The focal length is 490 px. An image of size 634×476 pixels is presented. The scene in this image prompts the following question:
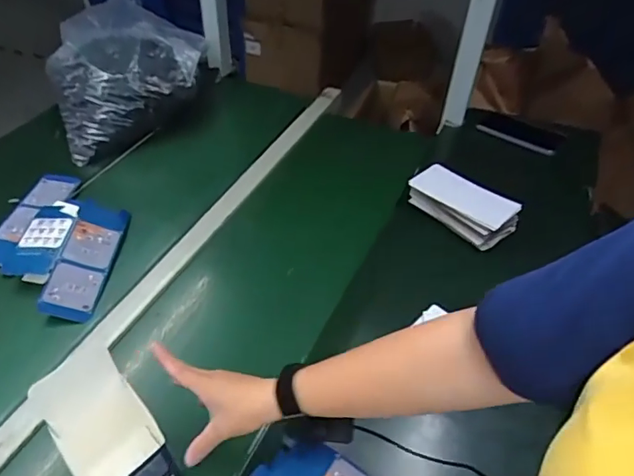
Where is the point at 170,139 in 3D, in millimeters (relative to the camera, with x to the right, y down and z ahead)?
(-309, -207, 1009)

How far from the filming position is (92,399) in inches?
23.20

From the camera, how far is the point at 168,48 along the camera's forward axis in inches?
38.74

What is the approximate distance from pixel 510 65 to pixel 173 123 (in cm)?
84.9

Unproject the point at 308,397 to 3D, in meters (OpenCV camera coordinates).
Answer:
(-0.010, 0.149, 0.461)

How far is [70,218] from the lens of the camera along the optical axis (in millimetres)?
762

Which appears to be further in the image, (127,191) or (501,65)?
(501,65)

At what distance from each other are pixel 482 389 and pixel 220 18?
979 mm

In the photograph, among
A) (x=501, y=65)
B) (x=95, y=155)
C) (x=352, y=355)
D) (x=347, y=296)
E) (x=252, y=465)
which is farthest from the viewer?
(x=501, y=65)

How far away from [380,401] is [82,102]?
31.16 inches

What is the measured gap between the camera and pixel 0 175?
37.78 inches

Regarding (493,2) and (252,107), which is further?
(252,107)

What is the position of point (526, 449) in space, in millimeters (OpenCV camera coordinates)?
(220, 226, 552)

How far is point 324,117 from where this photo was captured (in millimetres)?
1066

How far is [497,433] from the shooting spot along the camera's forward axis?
56.1cm

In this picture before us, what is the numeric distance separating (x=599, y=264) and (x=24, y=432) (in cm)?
61.1

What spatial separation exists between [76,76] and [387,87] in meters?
1.014

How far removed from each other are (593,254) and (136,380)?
0.406m

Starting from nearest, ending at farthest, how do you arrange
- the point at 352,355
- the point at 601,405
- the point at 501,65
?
the point at 601,405, the point at 352,355, the point at 501,65

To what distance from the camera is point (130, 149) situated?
96.2cm

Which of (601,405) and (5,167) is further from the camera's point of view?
(5,167)

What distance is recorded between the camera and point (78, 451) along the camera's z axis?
547mm

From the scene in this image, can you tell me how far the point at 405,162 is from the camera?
3.498ft
